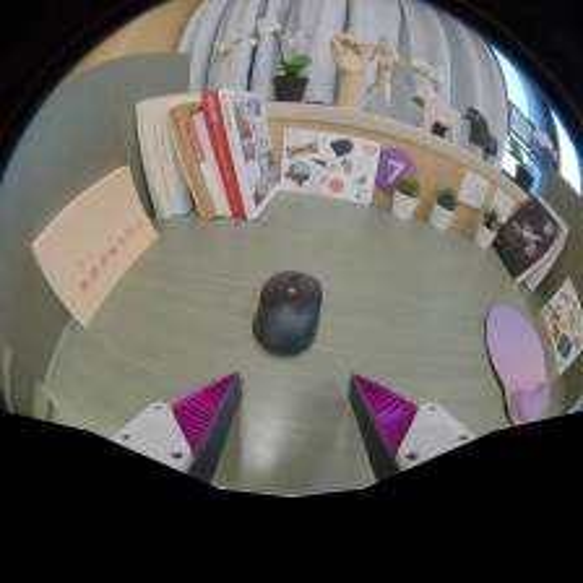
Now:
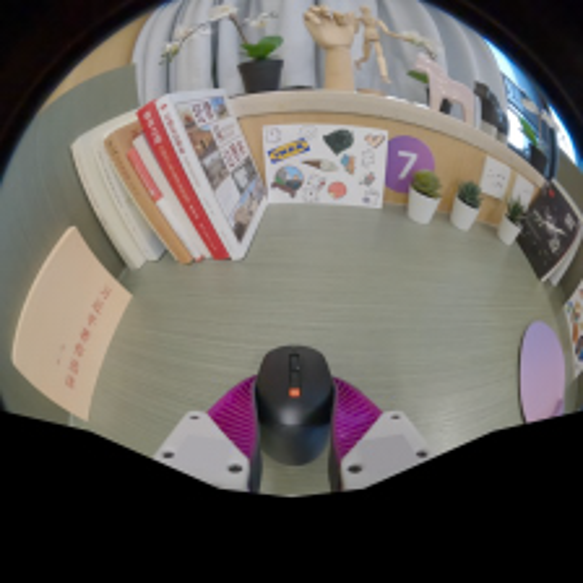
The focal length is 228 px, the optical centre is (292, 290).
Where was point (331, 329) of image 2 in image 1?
[318, 267]
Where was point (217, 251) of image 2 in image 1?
[237, 211]
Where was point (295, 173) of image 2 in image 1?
[304, 168]
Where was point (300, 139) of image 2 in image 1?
[312, 142]
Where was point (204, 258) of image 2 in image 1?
[224, 216]
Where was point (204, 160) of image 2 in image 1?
[243, 140]
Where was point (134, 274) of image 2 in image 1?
[161, 222]
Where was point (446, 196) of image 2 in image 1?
[426, 200]
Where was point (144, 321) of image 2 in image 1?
[167, 251]
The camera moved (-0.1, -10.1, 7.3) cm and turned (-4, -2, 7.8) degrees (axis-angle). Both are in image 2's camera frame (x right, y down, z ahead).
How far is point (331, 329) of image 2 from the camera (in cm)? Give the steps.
In image 1: (318, 267)
Lens distortion: small
With the camera's turn undone = (318, 267) rotated by (4, 2, -7.8) degrees = (322, 247)
Disparity in y = 247 - 329 = -82 px
Pixels from centre = 247 - 290 = -43 px
Depth = (focal length · move down - pixels from centre · move ahead) / disparity = (228 · (-10.1) - (-43) · 7.3) / (-82) = (-2302.8 - (-313.9)) / (-82) = -1988.9 / (-82) = 24.3 cm
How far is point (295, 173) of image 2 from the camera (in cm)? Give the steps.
In image 1: (304, 168)
Lens distortion: too large to triangulate
Depth ≈ 36.1 cm
